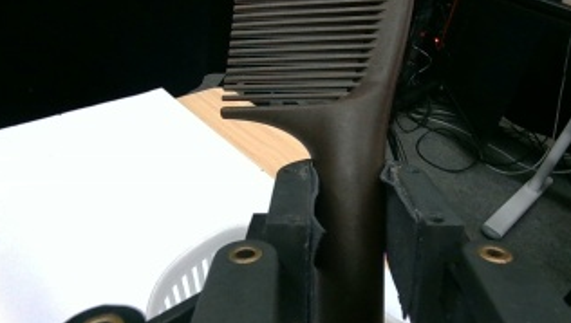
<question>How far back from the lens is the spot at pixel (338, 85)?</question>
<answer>Approx. 9.4 cm</answer>
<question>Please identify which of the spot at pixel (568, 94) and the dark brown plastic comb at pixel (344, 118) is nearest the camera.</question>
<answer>The dark brown plastic comb at pixel (344, 118)</answer>
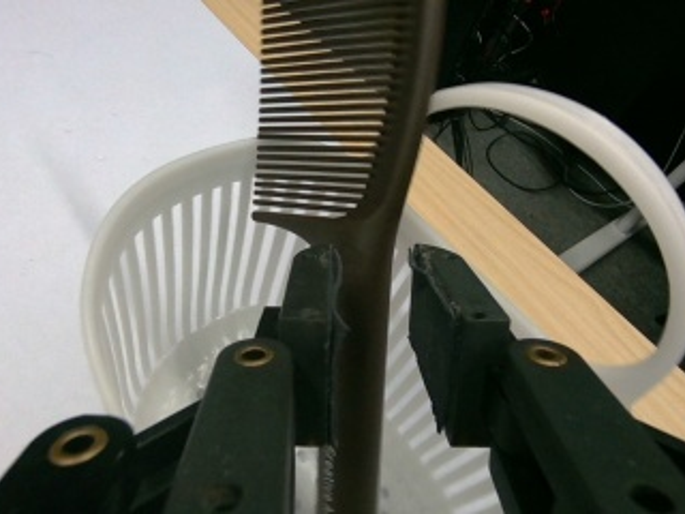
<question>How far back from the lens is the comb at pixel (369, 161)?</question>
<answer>Approx. 9.2 cm</answer>
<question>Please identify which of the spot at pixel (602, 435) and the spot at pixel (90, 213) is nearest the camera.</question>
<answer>The spot at pixel (602, 435)</answer>
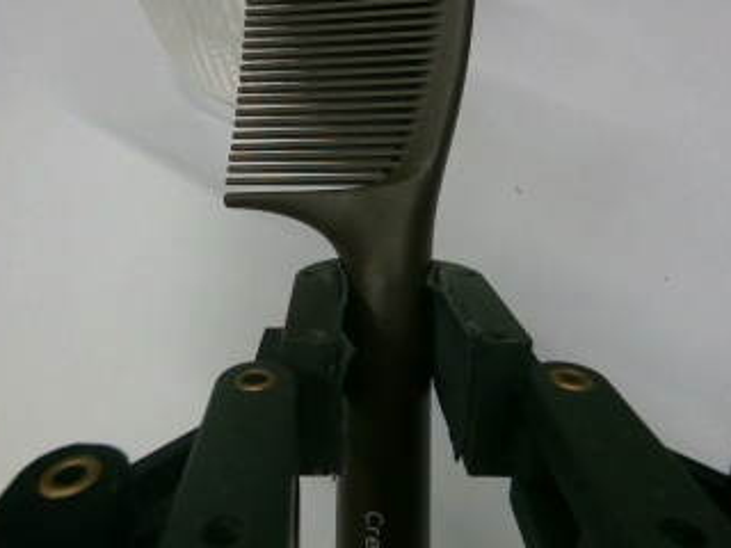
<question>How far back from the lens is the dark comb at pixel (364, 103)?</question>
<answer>Approx. 8.6 cm</answer>
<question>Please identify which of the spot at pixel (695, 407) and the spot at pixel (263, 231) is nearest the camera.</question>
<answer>The spot at pixel (695, 407)</answer>
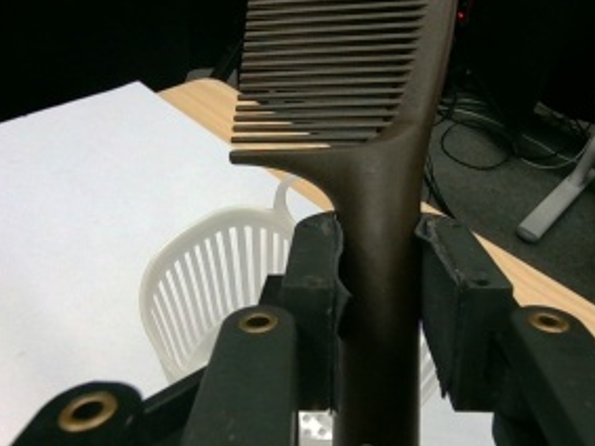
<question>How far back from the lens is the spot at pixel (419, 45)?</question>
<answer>Approx. 9.2 cm</answer>
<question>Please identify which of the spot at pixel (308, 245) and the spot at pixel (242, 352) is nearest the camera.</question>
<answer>The spot at pixel (242, 352)</answer>
